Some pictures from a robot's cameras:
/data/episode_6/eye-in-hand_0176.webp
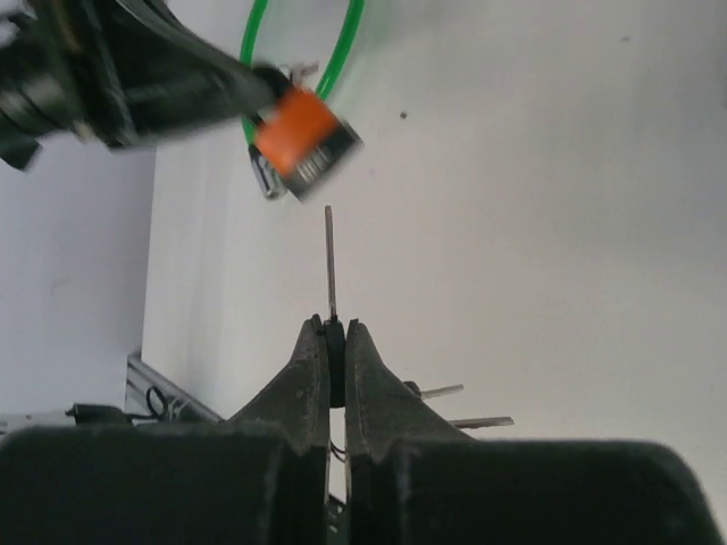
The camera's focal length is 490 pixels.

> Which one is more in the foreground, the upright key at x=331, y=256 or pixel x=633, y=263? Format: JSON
{"result": "pixel x=633, y=263"}
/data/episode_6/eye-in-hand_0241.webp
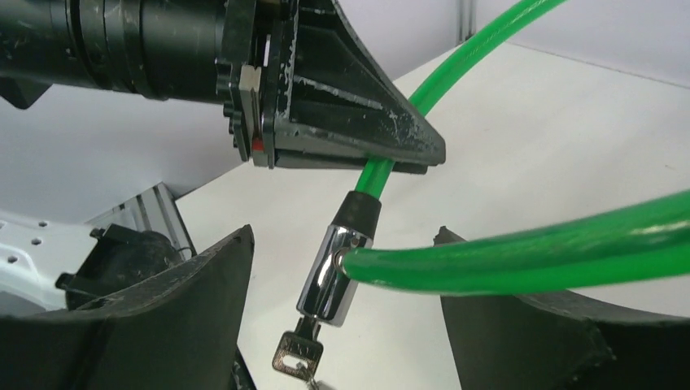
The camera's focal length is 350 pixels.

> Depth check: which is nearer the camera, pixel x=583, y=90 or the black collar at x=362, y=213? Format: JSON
{"result": "black collar at x=362, y=213"}
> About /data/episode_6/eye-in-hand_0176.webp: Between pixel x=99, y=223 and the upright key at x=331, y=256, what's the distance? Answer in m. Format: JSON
{"result_m": 0.570}
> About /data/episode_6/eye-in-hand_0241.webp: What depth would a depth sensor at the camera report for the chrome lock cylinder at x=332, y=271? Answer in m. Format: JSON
{"result_m": 0.141}
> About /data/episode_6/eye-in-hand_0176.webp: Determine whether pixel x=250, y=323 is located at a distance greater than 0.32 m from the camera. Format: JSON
{"result": true}
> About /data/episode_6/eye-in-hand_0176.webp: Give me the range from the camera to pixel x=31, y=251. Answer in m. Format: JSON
{"result_m": 0.724}
